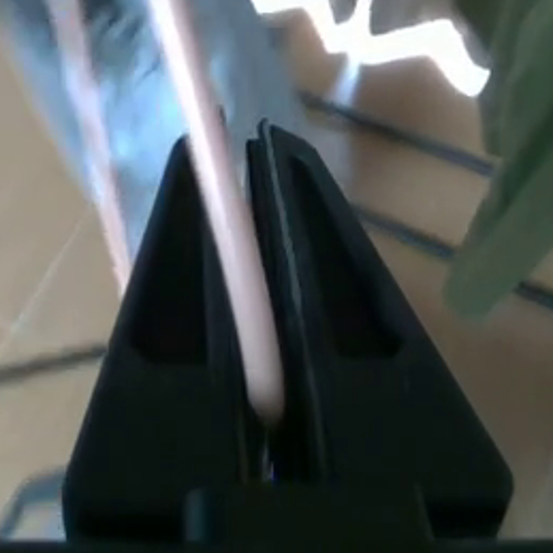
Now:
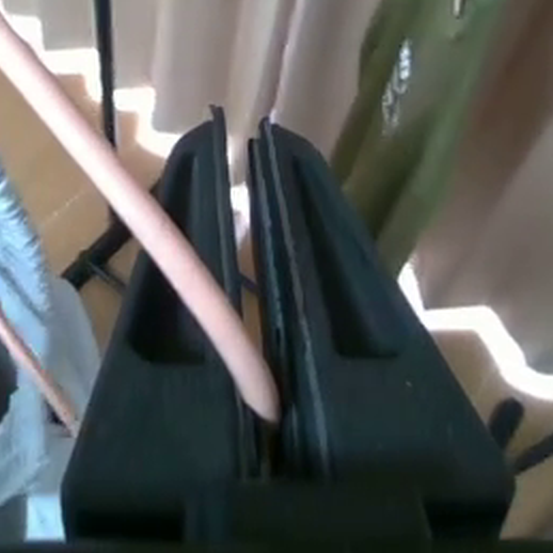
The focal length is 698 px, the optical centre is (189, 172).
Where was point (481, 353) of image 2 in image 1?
out of view
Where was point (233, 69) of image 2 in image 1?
out of view
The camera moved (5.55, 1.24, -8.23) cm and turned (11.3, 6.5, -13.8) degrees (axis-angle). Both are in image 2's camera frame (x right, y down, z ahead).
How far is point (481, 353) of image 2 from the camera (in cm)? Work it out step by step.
In image 1: out of view, so can't triangulate
Depth ≈ 114.5 cm
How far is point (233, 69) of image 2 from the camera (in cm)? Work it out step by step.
In image 1: out of view, so can't triangulate
Depth ≈ 114.1 cm
